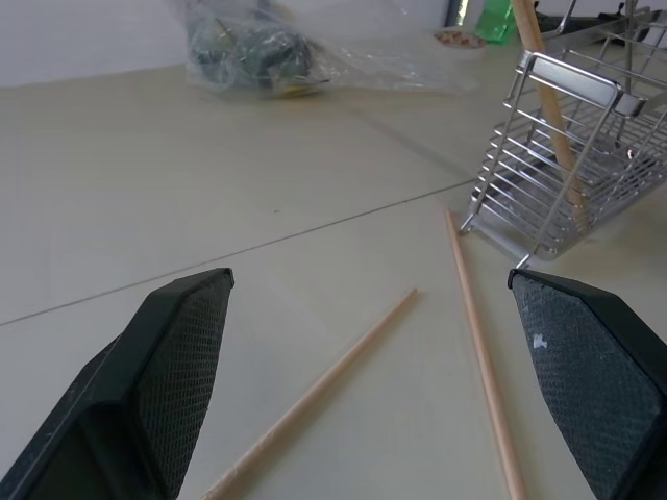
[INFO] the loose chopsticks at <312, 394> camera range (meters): 0.235
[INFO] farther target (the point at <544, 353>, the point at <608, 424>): point at <544, 353>
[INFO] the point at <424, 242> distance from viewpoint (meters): 0.339
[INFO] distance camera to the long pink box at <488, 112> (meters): long pink box not found
